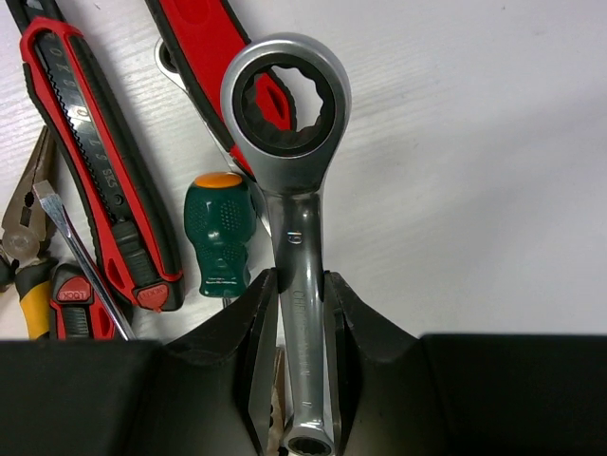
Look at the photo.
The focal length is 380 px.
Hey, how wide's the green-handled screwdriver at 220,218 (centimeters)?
Around 2.8 cm.

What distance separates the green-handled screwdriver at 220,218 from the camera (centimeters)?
Around 16.9 cm.

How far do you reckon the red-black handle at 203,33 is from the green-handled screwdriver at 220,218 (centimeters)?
Around 7.9 cm.

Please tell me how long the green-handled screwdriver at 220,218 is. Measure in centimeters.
Around 6.0 cm.

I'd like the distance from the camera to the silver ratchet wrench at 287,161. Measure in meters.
Around 0.113 m.

